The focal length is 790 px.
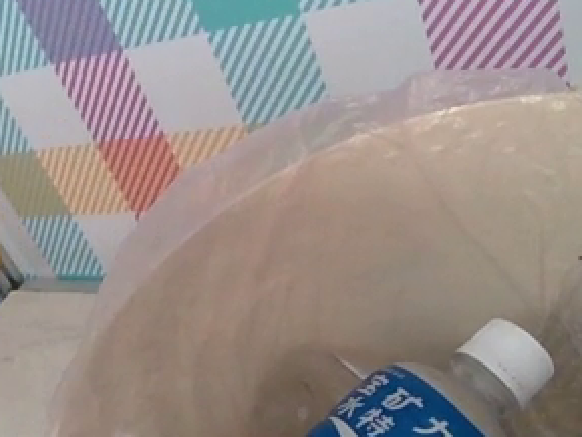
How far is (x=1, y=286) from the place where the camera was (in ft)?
3.196

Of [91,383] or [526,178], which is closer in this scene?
[91,383]

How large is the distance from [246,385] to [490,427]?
0.118 meters

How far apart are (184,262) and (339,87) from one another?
0.350 meters

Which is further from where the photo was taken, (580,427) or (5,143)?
(5,143)

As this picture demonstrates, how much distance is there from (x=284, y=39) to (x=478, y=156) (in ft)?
1.049

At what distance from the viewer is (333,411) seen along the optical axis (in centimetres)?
28.9

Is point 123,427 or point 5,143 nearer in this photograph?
point 123,427

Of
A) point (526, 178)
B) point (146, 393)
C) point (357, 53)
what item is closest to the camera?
point (146, 393)

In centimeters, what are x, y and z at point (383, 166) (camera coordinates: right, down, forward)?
(3.8, -2.1, 34.3)

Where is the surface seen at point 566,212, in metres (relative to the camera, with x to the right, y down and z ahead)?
(0.112, -0.002, 0.338)

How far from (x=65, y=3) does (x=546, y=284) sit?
1.616 feet

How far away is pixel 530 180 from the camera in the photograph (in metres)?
0.337

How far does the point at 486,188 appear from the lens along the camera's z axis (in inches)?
13.60

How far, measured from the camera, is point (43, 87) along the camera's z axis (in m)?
0.758

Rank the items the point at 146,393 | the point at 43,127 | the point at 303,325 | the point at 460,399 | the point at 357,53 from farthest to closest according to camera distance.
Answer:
the point at 43,127 → the point at 357,53 → the point at 303,325 → the point at 146,393 → the point at 460,399

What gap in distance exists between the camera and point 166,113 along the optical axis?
0.721 m

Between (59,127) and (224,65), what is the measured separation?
0.717 ft

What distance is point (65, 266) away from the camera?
939mm

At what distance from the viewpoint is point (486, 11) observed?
55.7 cm

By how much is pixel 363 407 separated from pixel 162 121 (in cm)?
50.0

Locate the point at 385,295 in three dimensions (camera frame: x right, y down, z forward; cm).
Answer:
(4.3, 3.6, 37.5)

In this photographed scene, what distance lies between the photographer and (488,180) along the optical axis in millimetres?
343
